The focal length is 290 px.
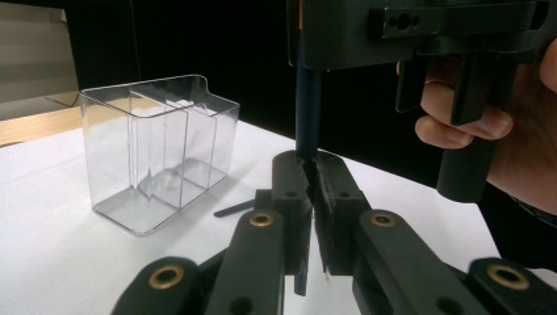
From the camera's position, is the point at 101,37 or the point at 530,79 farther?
the point at 101,37

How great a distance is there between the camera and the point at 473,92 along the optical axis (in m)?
0.107

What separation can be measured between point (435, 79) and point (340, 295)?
16.3cm

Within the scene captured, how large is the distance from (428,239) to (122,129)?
0.993 ft

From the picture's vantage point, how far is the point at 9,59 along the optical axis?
1214 millimetres

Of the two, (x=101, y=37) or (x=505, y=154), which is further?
(x=101, y=37)

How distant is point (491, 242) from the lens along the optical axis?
0.323 m

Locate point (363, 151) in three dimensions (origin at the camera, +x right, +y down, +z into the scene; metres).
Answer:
(0.246, -0.018, 0.833)

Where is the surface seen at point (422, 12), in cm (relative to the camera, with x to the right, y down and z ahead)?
(4.1, -4.2, 8.1)

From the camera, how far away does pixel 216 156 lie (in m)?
0.278

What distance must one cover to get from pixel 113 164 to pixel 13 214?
89 millimetres

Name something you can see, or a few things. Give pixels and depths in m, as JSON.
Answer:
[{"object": "pen", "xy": [306, 112], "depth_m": 0.086}, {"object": "box", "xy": [158, 151], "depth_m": 0.199}, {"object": "tabletop", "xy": [53, 236], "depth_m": 0.204}]

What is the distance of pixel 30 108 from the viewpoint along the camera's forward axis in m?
1.382

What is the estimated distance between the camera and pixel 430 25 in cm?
8.4

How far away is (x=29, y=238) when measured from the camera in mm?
199

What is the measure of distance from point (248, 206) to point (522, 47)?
235 millimetres

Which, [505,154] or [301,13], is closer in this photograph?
[301,13]

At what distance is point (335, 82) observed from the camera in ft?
2.656
